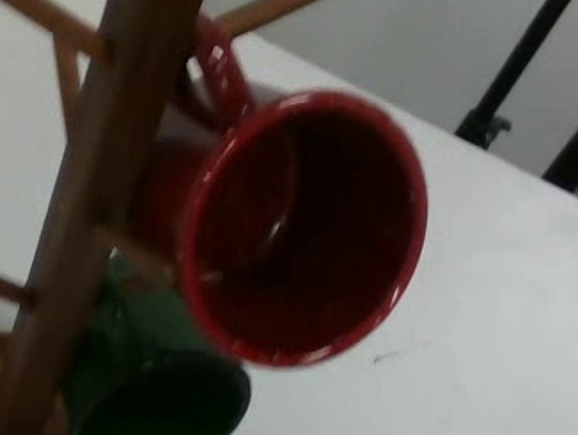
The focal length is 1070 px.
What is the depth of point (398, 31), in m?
1.249
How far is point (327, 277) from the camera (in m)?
0.433
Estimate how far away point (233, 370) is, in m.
0.479
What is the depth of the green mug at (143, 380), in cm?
52.3
